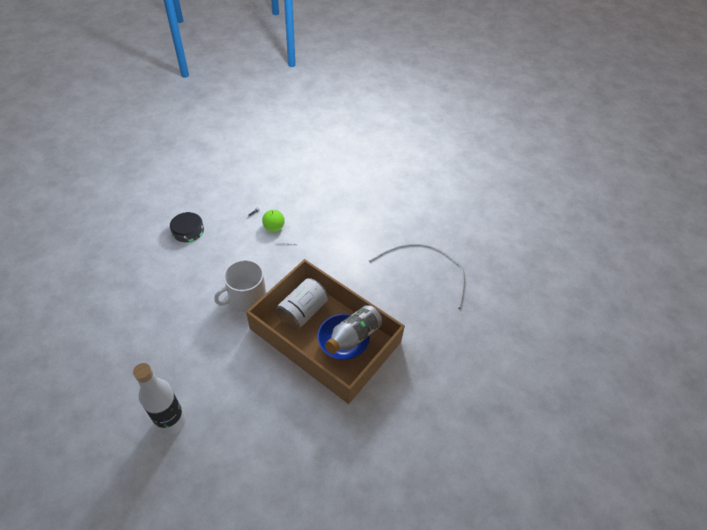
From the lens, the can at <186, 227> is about 1.41 metres away.
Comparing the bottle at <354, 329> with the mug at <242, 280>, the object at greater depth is the mug.
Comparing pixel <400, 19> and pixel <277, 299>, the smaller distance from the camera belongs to pixel <277, 299>.
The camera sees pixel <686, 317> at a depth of 1.35 metres.
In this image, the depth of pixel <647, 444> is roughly 1.14 metres.
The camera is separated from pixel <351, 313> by 1.31 metres.
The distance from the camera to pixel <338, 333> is 1.15 metres.
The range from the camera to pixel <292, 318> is 1.22 metres.
